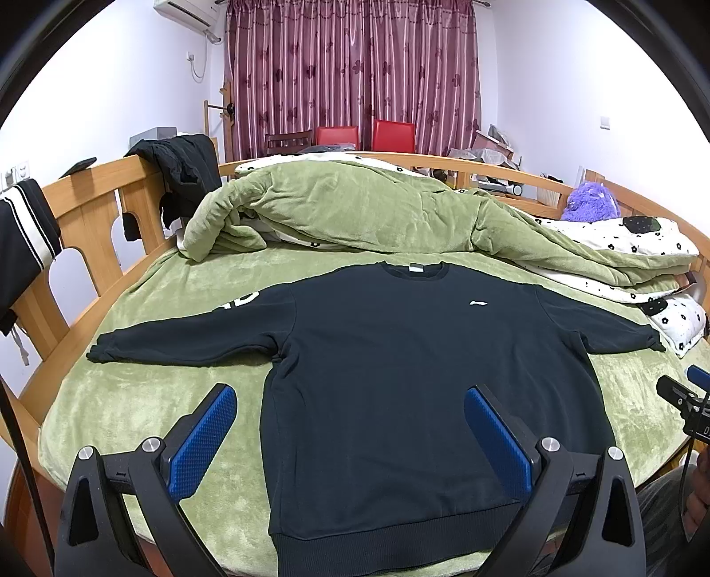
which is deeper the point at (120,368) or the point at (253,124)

the point at (253,124)

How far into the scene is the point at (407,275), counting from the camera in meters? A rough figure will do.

0.64 meters

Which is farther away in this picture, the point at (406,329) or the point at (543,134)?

the point at (543,134)

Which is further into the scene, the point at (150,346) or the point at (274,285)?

the point at (274,285)

